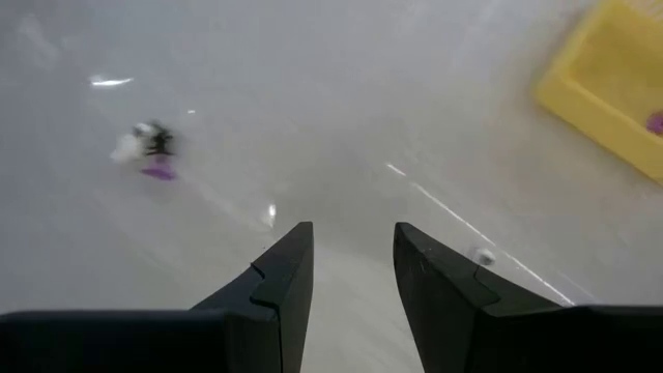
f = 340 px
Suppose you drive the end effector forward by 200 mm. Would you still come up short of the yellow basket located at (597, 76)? no
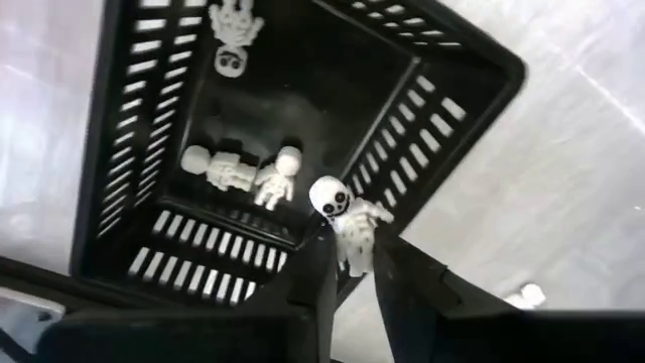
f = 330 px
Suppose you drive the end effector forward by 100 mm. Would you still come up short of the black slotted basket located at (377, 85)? no
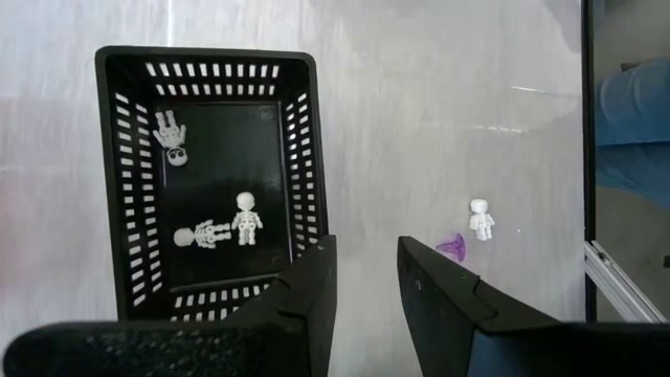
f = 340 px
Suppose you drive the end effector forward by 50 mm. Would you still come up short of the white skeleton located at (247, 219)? yes
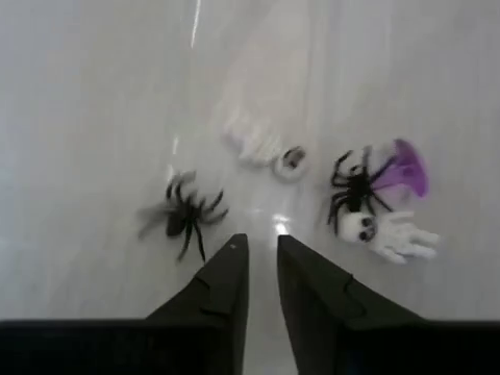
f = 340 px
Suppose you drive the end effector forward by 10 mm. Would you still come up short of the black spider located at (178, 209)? yes
